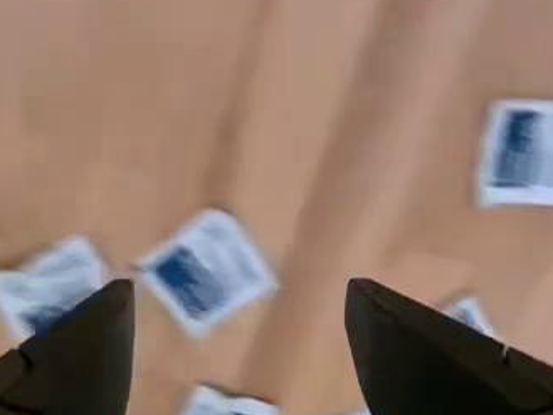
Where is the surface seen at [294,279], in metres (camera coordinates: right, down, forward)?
(0.007, 0.033, 0.252)

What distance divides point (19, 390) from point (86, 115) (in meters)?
0.158

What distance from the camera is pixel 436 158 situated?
0.253 metres

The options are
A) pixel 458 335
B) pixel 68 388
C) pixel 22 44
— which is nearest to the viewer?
pixel 68 388

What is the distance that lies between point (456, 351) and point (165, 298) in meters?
0.175

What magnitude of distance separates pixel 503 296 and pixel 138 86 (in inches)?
8.16

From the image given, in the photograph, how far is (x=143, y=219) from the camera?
221 millimetres

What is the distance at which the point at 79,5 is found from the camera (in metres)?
0.187

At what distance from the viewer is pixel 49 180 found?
204 millimetres

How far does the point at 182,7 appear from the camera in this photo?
0.199 metres

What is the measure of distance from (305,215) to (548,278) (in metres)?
0.137

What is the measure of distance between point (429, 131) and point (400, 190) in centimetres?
2.8

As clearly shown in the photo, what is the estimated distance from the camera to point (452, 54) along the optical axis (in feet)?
0.785

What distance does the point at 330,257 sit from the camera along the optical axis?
25.4cm

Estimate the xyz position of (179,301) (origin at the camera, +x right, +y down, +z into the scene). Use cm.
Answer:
(-4.4, 4.2, 23.8)

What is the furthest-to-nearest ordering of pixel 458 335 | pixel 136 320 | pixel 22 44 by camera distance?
pixel 136 320 > pixel 22 44 > pixel 458 335

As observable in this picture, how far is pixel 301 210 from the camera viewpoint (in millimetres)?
242

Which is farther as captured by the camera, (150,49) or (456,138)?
(456,138)

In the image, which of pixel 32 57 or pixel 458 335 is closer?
pixel 458 335

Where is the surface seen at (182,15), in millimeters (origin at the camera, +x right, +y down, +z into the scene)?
(-36, -72, 200)

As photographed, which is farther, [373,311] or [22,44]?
[22,44]

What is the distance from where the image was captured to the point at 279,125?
226 mm

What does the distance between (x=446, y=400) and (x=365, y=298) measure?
26mm
